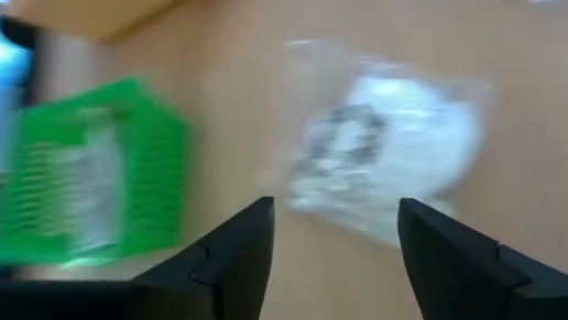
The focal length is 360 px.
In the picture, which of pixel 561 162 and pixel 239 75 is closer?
pixel 561 162

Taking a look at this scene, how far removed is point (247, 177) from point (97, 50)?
262 millimetres

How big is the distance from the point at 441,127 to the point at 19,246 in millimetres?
309

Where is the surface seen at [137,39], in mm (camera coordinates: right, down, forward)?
(-141, -117, 346)

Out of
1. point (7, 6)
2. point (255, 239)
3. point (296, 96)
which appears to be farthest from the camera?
point (7, 6)

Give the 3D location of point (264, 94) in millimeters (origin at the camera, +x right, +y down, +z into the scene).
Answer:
(-13, -45, 241)

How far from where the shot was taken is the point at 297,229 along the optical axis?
0.671 ft

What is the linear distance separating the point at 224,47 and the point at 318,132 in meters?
0.13

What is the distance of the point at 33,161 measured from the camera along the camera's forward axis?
0.30 m

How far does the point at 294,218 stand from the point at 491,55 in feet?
0.44

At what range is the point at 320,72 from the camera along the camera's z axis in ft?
0.72

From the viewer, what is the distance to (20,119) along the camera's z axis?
0.974 ft

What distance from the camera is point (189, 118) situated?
0.28 m

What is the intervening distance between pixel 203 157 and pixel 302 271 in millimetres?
111

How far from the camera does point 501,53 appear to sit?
0.16 m

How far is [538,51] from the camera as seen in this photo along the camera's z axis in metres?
0.15

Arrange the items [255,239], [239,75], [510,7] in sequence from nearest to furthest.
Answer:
1. [255,239]
2. [510,7]
3. [239,75]

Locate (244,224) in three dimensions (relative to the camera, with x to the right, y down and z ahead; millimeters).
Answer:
(-9, 15, 85)

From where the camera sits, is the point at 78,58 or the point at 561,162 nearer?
the point at 561,162

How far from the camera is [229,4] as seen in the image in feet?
0.93

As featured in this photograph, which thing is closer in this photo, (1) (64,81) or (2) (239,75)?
(2) (239,75)

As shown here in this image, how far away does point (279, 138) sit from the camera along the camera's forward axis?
0.743 feet

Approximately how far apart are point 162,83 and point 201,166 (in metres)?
0.10
